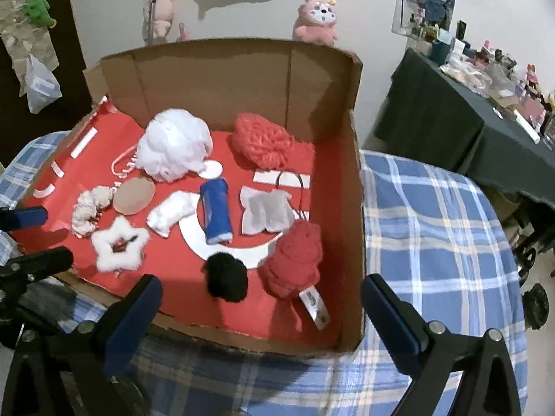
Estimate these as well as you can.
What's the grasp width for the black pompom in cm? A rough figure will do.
3
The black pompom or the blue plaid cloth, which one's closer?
black pompom
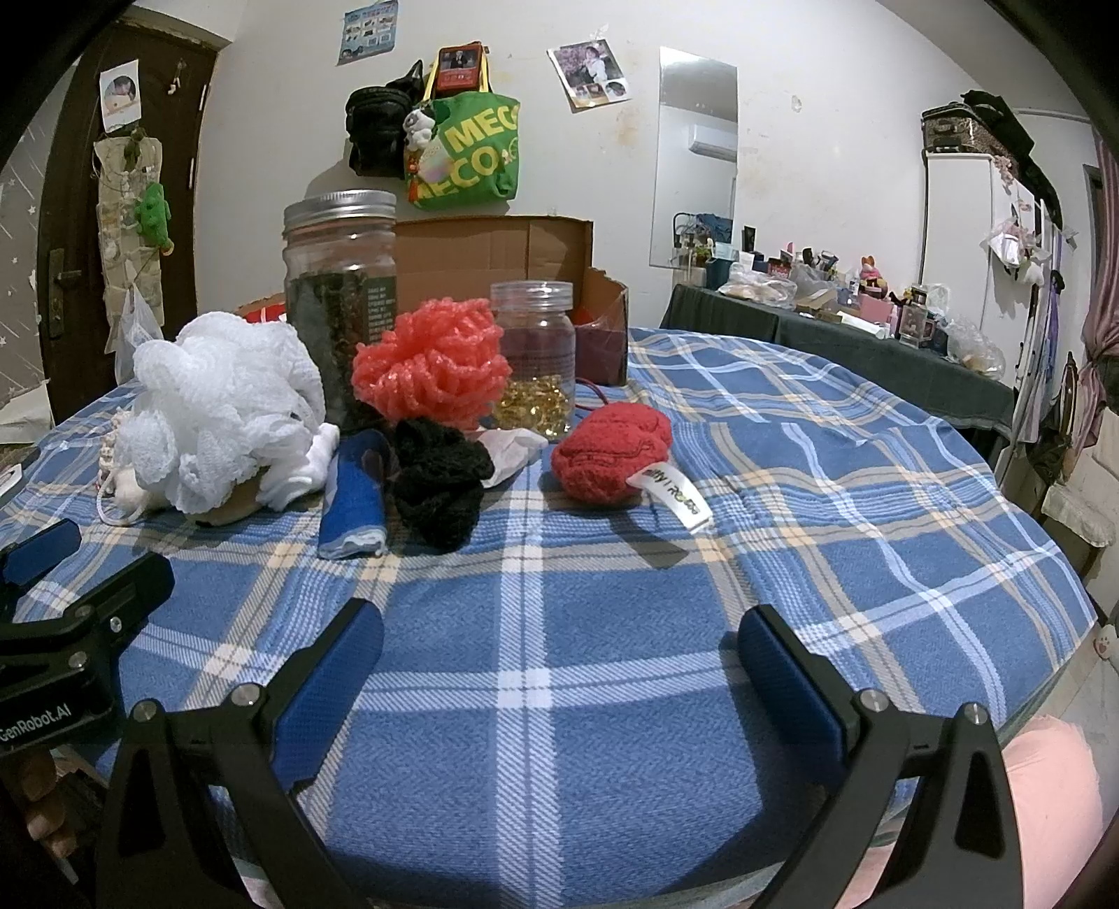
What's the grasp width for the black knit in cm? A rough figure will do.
3
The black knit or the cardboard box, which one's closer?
black knit
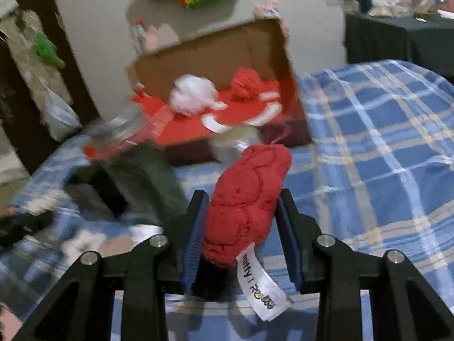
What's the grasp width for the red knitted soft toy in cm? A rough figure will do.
3
